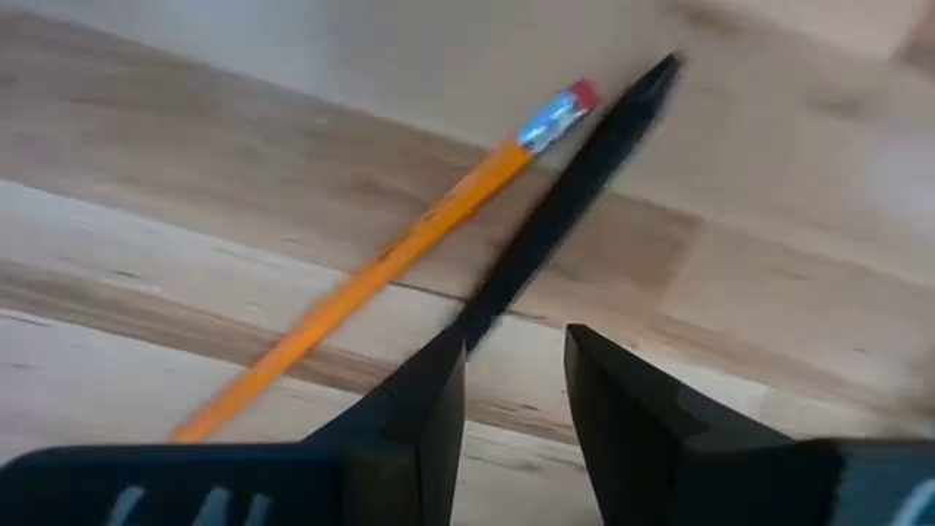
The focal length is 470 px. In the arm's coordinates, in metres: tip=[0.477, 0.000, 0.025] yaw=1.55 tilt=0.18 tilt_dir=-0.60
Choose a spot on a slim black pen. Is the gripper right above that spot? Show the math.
Slim black pen: at (563, 197)
Going straight down, the gripper lands at: (523, 292)
Offset right in the image ≈ 0.008 m
Offset up in the image ≈ 0.027 m
Image right, in the arm's axes = (cos(yaw), sin(yaw)) = (cos(1.55), sin(1.55)) = (0.021, 1.000)
Image up, in the arm's axes = (-sin(yaw), cos(yaw)) = (-1.000, 0.021)
Move = offset right × image right + offset up × image up = 0.008 × (0.021, 1.000) + 0.027 × (-1.000, 0.021) = (-0.027, 0.009) m
Target = tip + move = (0.477, 0.000) + (-0.027, 0.009) = (0.450, 0.009) m
Distance to move = √((-0.027)² + 0.009²) = 0.028 m
Lined up (within 0.02 m)? 0.028 ≥ 0.02, so no
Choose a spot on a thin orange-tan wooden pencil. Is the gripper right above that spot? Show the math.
Thin orange-tan wooden pencil: at (383, 259)
Going straight down, the gripper lands at: (523, 292)
Offset right in the image ≈ -0.038 m
Offset up in the image ≈ 0.008 m
Image right, in the arm's axes = (cos(yaw), sin(yaw)) = (cos(1.55), sin(1.55)) = (0.021, 1.000)
Image up, in the arm's axes = (-sin(yaw), cos(yaw)) = (-1.000, 0.021)
Move = offset right × image right + offset up × image up = -0.038 × (0.021, 1.000) + 0.008 × (-1.000, 0.021) = (-0.009, -0.038) m
Target = tip + move = (0.477, 0.000) + (-0.009, -0.038) = (0.468, -0.038) m
Distance to move = √((-0.009)² + (-0.038)²) = 0.039 m
Lined up (within 0.02 m)? 0.039 ≥ 0.02, so no
